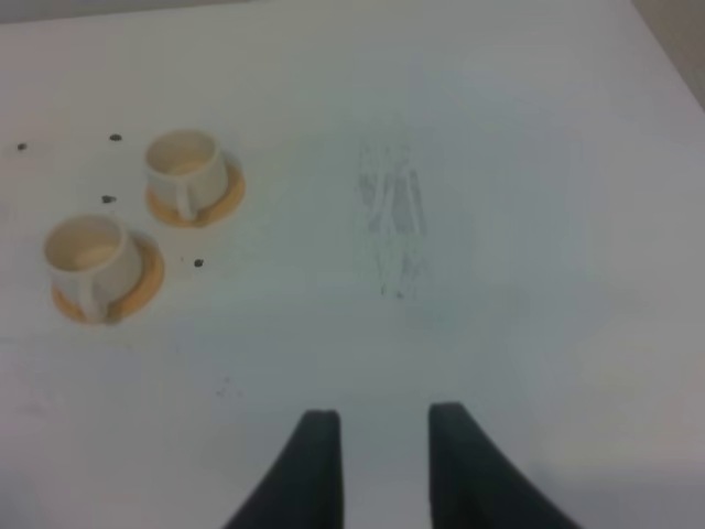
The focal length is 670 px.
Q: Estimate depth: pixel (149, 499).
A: around 105 millimeters
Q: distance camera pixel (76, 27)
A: around 590 millimeters
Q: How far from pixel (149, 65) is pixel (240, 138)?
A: around 126 millimeters
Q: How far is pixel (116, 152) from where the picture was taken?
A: around 484 millimeters
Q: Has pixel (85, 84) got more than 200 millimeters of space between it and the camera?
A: yes
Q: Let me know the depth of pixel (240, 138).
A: around 489 millimeters
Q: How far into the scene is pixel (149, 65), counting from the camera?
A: around 551 millimeters
